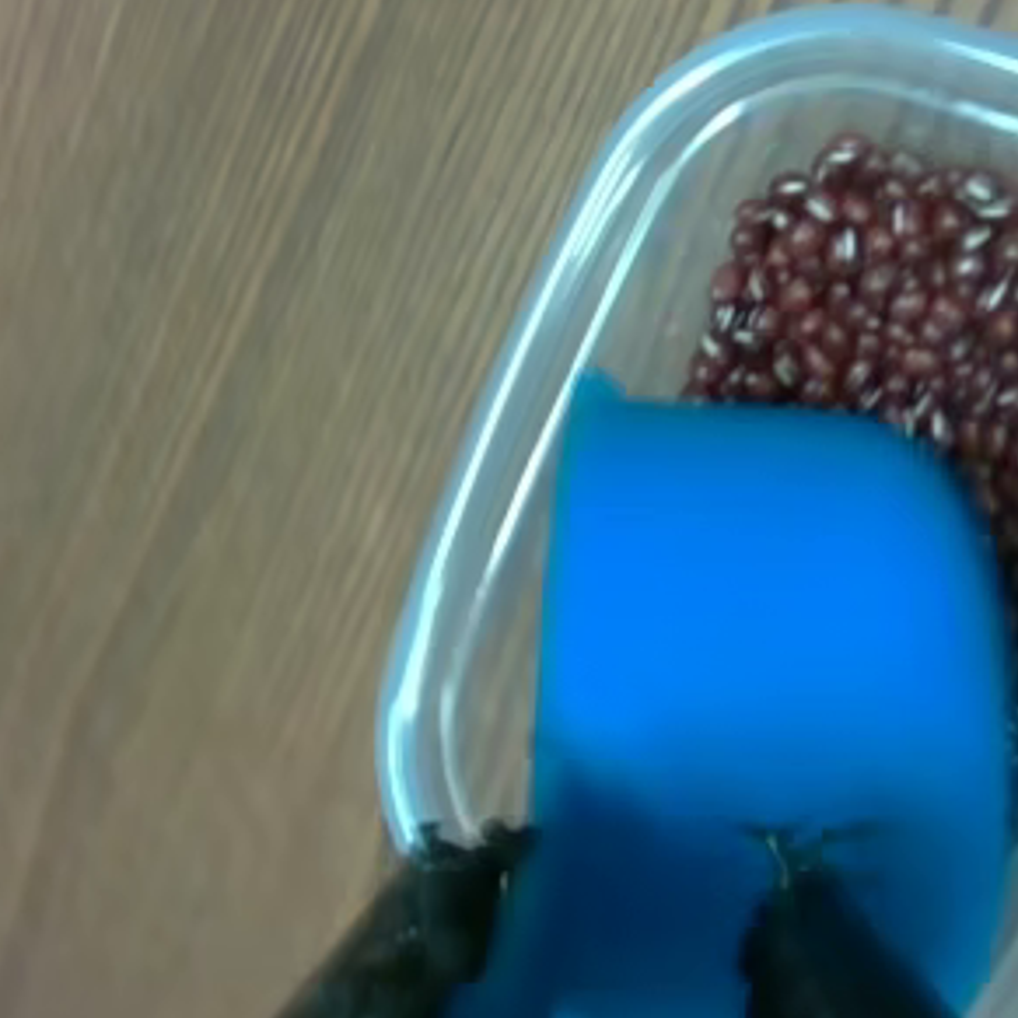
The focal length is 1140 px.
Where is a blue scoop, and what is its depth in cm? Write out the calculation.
Position in the image: (774, 648)
Opposite edges: (536, 719), (1014, 812)
Span in pixels = √((1014 - 536)² + (812 - 719)²) = 487 px
Actual span ≈ 4.8 cm
Distance = focal length × actual span / span in pixels = 1140 × 4.8 / 487 = 11.2 cm
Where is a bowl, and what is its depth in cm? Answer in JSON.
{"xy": [960, 92], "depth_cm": 15.7}
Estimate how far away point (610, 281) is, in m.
0.178
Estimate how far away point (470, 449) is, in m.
0.181
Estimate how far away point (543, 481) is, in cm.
18.4
